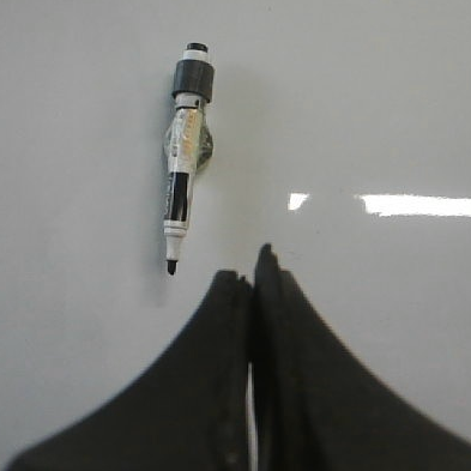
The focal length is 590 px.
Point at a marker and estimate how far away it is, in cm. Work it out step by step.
Pixel: (186, 157)
Edges: (187, 230), (190, 44)
Apparent size = √((190 - 187)² + (230 - 44)²) = 186 px
Real size ≈ 11.3 cm
Depth = focal length · real size / apparent size = 590 · 11.3 / 186 = 35.8 cm
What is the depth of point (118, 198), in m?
0.36
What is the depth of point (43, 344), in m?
0.35
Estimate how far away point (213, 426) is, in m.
0.07
